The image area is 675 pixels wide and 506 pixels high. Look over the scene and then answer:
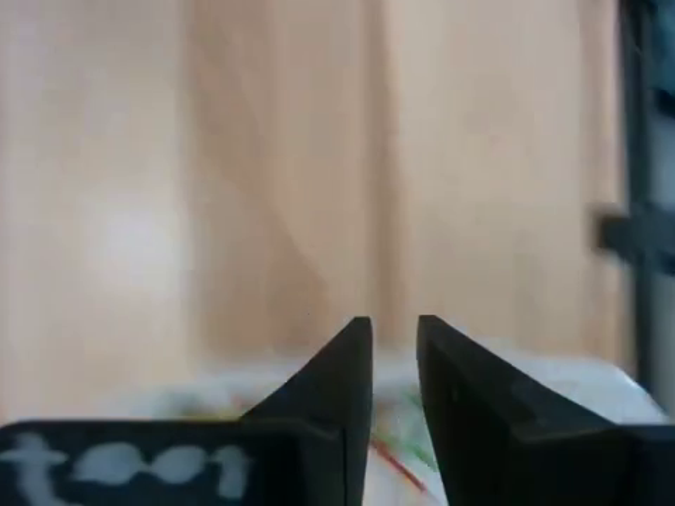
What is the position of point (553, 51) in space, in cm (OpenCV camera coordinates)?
(11.7, -11.0, 24.2)

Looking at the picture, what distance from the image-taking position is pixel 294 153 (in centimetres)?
22.9

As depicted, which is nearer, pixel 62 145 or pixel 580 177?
pixel 62 145

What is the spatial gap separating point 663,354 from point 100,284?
0.984 feet

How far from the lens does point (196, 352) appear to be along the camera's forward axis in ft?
0.732

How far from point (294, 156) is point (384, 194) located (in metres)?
0.049

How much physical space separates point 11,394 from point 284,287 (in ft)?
0.442

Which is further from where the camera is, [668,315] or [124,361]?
[668,315]

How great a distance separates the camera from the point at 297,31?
0.229m

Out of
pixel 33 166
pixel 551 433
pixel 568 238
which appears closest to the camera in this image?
pixel 551 433

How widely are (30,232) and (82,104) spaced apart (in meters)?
0.065

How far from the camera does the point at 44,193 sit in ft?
0.714

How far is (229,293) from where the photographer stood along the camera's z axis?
22.5cm

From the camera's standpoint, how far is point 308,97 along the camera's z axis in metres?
0.230

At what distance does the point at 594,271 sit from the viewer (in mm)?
243

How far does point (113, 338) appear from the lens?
0.722 feet

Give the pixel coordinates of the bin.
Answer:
(566, 387)

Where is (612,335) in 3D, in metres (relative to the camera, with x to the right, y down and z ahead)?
(0.153, 0.046, 0.244)
